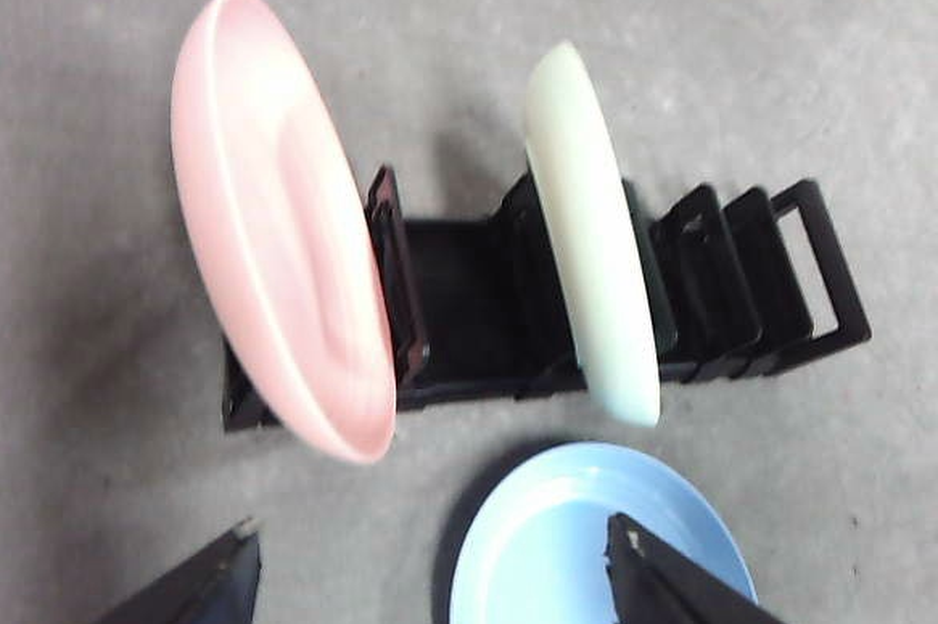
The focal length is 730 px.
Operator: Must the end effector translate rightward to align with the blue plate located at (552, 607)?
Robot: Yes.
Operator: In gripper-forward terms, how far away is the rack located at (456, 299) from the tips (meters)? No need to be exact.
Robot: The fingertips would draw even with the rack located at (456, 299) after a forward move of 0.32 m.
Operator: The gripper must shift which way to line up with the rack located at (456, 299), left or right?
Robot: With the gripper as reference, the rack located at (456, 299) sits to the right.
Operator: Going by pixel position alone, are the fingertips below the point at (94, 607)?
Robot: No.
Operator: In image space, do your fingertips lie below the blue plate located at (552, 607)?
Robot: No.
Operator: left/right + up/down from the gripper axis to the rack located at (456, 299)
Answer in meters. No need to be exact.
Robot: The alignment correction needed for the rack located at (456, 299) in the tool frame is 0.01 m right and 0.05 m down.
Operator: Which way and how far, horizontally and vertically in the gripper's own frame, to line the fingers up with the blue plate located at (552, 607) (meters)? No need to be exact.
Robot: The sideways and vertical offset from the gripper's axis to the blue plate located at (552, 607) is 0.06 m right and 0.19 m down.
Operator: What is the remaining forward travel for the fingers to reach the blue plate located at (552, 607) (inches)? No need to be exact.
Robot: The axial distance from the jaws to the blue plate located at (552, 607) is 9 in.
